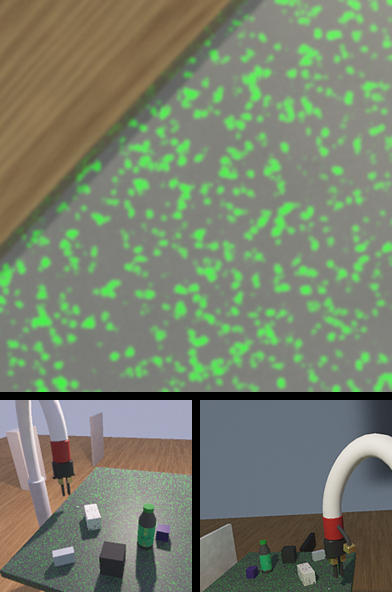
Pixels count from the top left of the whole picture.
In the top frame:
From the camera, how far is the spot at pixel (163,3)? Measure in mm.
947 mm
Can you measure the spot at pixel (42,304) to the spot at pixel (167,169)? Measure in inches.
1.3 in
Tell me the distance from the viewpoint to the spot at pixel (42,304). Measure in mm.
187 mm
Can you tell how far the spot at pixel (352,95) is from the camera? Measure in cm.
18.2 cm
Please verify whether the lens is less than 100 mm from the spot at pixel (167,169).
No
